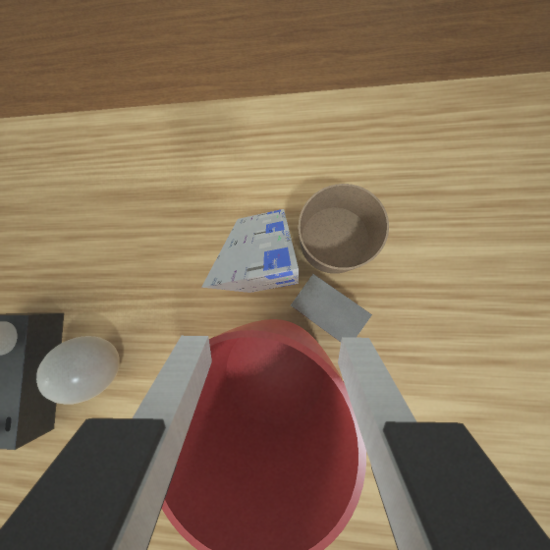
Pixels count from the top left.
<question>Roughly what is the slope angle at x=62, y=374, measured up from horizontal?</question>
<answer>22°</answer>
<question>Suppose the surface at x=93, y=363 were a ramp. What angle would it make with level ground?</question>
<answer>64°</answer>
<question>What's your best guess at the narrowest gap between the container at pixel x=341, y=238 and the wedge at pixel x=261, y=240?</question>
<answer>7 millimetres</answer>
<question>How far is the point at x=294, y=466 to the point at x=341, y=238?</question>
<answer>186 millimetres</answer>
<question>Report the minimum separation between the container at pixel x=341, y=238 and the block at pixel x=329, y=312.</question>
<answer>8 millimetres</answer>
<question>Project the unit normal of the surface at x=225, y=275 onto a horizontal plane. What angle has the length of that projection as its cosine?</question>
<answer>34°</answer>
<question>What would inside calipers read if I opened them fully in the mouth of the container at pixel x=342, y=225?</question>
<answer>67 millimetres</answer>
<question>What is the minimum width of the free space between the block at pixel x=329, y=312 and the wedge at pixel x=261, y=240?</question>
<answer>6 millimetres</answer>
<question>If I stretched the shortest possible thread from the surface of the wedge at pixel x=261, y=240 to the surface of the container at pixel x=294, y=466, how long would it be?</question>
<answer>25 millimetres</answer>
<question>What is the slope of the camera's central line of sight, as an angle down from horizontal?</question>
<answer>82°</answer>
